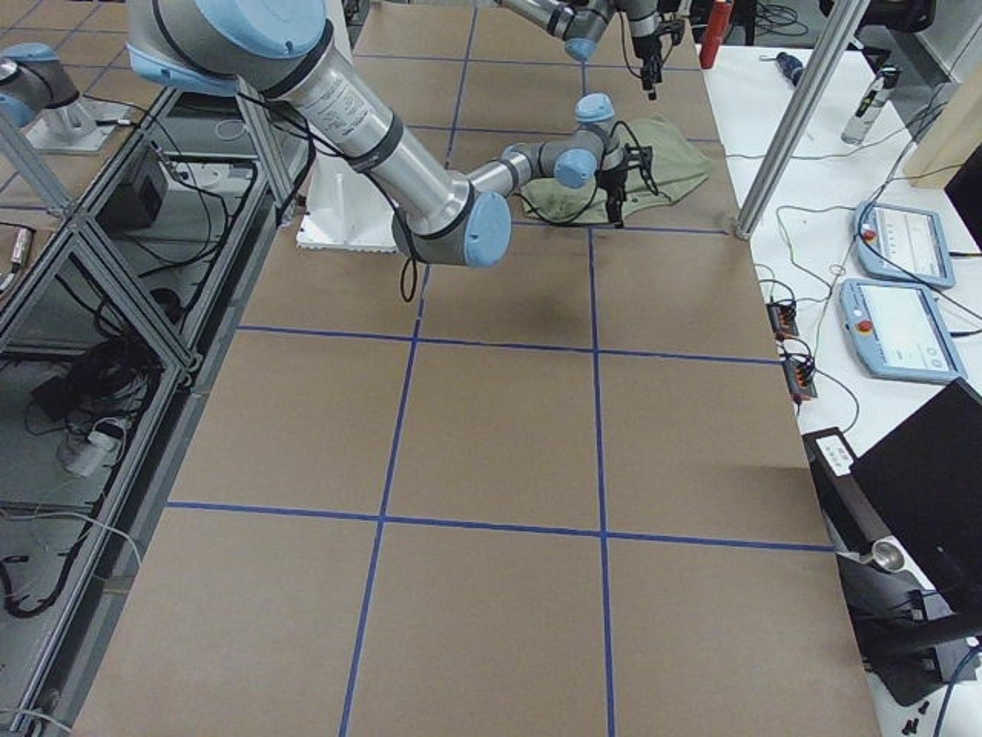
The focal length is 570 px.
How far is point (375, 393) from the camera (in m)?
1.17
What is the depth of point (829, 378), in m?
1.32
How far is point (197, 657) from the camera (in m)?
0.89
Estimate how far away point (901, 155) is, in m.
1.76
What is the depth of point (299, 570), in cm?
97.2
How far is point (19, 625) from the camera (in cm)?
158.7
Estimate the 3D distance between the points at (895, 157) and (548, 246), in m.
1.20
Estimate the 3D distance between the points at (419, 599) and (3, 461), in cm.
175.7
